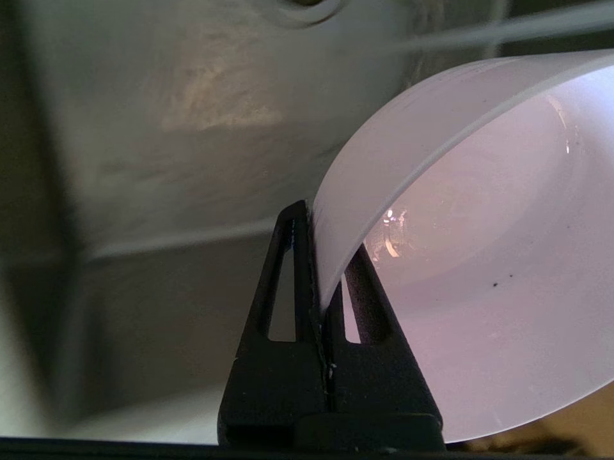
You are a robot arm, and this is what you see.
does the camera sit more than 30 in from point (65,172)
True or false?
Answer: false
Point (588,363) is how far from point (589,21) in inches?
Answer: 14.6 in
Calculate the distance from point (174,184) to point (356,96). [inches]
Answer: 8.6 in
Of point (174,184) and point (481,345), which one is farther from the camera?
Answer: point (174,184)
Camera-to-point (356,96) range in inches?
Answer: 18.2 in
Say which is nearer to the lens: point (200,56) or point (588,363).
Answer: point (588,363)
